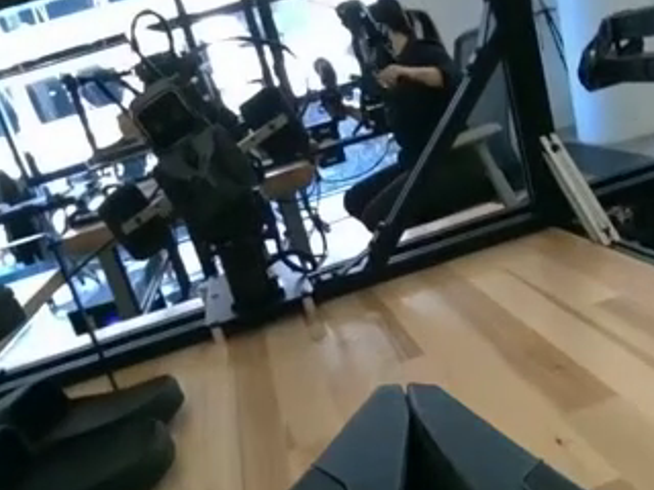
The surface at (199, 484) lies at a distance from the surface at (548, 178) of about 54.3 centimeters.
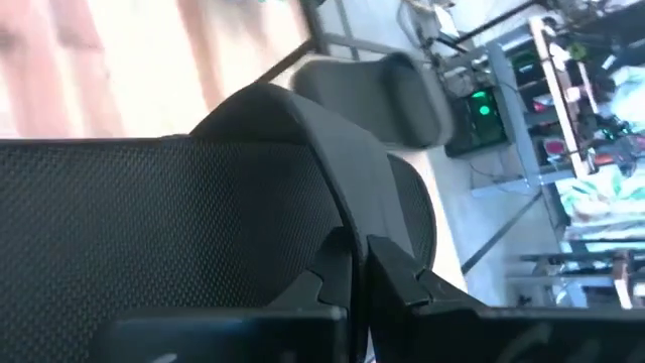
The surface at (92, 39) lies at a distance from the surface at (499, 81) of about 285.0 centimeters.
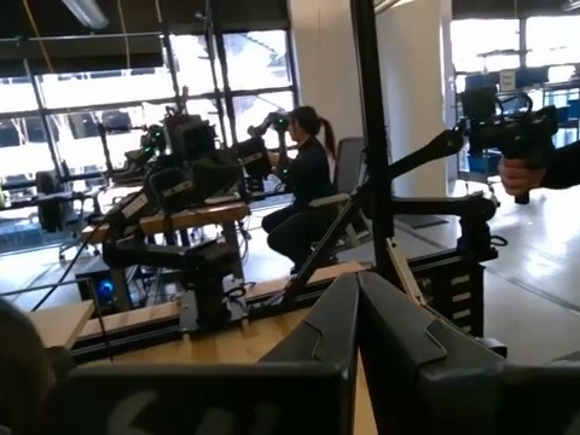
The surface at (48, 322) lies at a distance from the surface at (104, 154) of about 386.5 centimeters.
